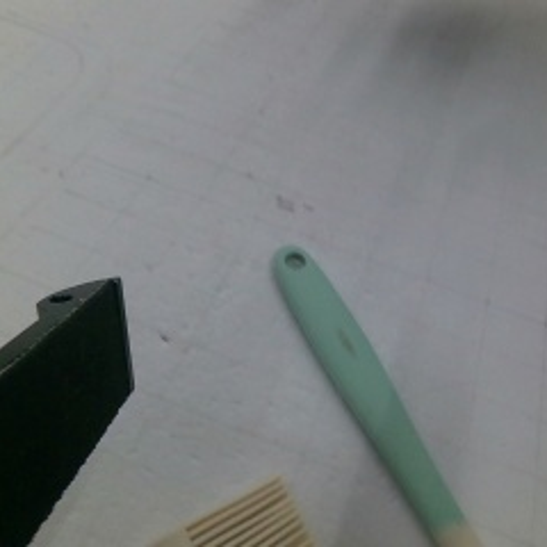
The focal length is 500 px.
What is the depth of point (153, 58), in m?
0.246
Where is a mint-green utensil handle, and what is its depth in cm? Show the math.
Pixel: (340, 345)
Opposite edges: (351, 413), (393, 387)
Span in the image = √((393 − 351)² + (413 − 387)²) = 49 px
Physical span ≈ 1.7 cm
Distance from the camera = focal length × physical span ÷ span in the image = 500 × 1.7 ÷ 49 = 17.3 cm
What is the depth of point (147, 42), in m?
0.252
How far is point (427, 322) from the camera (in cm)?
18.4
